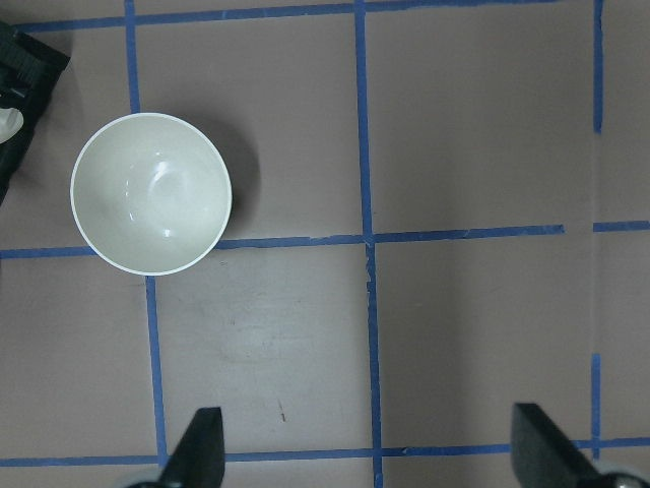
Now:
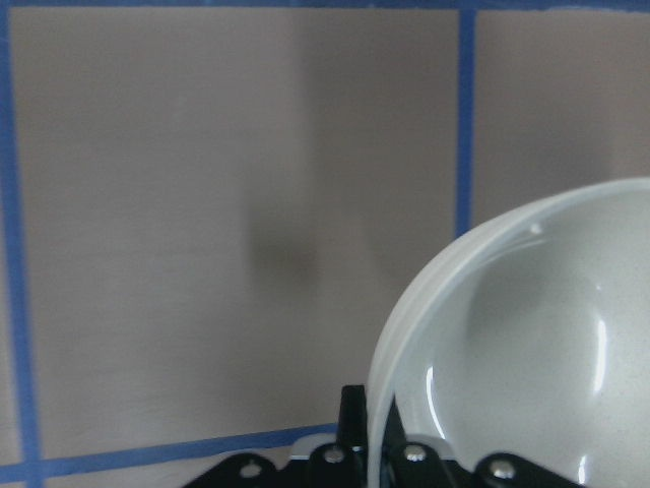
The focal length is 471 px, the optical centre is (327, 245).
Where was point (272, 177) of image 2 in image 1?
[249, 105]
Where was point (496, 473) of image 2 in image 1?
on the gripper
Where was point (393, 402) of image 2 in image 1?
on the gripper
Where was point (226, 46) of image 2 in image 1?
[226, 38]
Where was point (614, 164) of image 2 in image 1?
[453, 98]
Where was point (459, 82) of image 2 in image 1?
[352, 52]
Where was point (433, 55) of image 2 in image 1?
[337, 38]
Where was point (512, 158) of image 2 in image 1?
[385, 94]
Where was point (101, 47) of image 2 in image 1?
[167, 41]
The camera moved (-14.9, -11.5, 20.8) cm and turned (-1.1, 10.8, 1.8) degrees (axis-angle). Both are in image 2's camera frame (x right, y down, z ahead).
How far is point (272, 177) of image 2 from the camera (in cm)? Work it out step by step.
Match in image 1: (249, 105)
Lens distortion: small
Without the rotation = (249, 105) rotated by (1.1, -10.8, -1.8) degrees = (148, 92)
Shift in x = 148 - 272 = -124 px
Pixels from centre = 148 - 327 = -179 px
Depth = (focal length · move right - pixels from centre · move ahead) / shift = (471 · (-14.9) - (-179) · 20.8) / (-124) = (-7017.9 - (-3723.2)) / (-124) = -3294.7 / (-124) = 26.6 cm
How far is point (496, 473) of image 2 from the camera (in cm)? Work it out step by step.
Match in image 1: it moves with the camera, so can't triangulate
Estimated depth ≈ 10.3 cm
